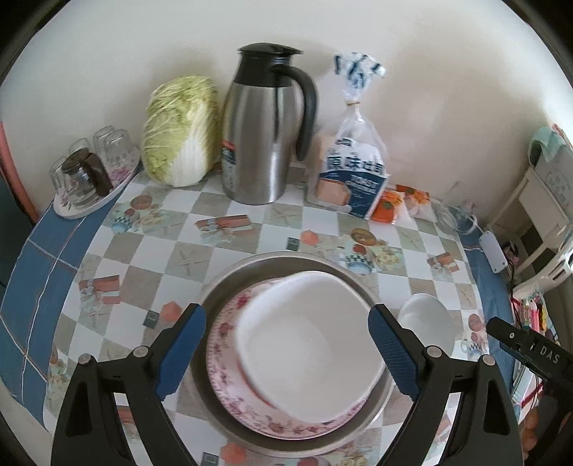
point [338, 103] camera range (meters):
0.371
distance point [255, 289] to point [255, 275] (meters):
0.018
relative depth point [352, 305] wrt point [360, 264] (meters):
-0.172
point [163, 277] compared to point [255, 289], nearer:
point [255, 289]
